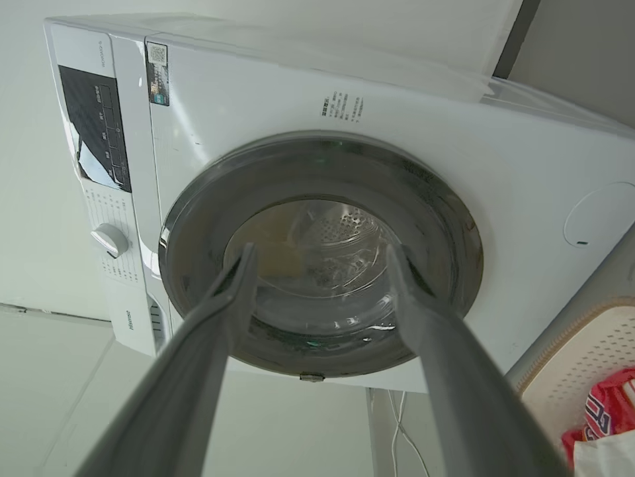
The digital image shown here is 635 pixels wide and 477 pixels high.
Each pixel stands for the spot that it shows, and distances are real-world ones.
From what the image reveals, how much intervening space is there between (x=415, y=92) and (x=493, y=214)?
0.214 meters

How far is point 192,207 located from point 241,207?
61 millimetres

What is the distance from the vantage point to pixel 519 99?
0.465 metres

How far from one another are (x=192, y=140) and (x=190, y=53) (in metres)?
0.100

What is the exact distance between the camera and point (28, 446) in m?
0.860

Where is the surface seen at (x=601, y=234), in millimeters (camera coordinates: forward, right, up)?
(489, 434, 7)

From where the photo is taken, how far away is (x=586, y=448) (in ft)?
1.402

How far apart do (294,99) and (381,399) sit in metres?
1.443

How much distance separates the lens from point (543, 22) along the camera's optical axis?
0.775 metres

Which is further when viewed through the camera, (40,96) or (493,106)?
(40,96)

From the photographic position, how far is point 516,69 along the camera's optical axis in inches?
33.72

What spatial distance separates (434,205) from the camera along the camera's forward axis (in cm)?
41.8

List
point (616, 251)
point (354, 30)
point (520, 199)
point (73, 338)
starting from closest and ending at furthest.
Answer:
1. point (520, 199)
2. point (616, 251)
3. point (354, 30)
4. point (73, 338)

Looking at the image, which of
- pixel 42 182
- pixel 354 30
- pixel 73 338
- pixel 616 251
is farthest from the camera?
pixel 73 338

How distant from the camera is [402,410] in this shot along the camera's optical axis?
4.224ft

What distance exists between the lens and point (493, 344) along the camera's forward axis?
640 mm

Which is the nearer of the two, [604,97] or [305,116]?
[305,116]

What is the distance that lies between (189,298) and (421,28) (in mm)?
851

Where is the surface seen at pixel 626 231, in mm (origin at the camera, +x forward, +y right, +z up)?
(488, 476, 11)

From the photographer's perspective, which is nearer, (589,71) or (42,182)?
(589,71)

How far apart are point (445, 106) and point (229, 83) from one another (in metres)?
0.252

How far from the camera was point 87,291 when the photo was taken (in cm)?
125.1

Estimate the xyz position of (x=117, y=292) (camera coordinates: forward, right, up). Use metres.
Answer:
(0.583, -0.360, -0.097)
